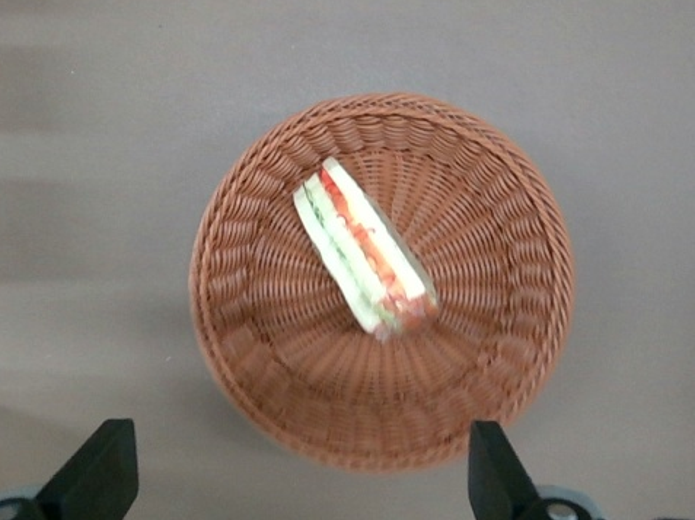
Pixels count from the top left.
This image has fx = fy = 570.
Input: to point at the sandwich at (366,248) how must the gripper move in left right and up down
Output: right by 2.5 cm; up by 1.5 cm
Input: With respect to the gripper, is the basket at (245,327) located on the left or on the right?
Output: left
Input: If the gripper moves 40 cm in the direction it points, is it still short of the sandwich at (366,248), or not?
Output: no
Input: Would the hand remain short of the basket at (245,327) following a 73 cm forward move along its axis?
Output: no
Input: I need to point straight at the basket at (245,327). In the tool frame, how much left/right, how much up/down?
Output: left by 7.2 cm; down by 6.3 cm
